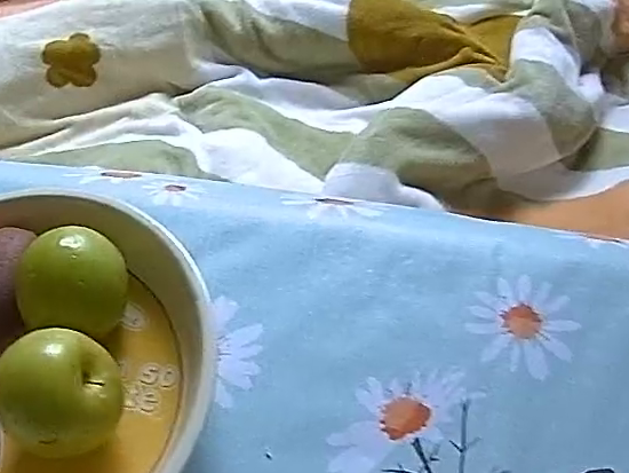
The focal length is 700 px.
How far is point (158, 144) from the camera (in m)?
0.609
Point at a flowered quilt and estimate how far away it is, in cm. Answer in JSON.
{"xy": [311, 0], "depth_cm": 70.1}
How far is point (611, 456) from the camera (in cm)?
27.1
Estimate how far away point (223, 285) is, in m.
0.342
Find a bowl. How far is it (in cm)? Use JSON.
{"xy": [158, 263], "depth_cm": 32.1}
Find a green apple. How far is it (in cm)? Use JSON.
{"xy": [57, 383], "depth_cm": 25.6}
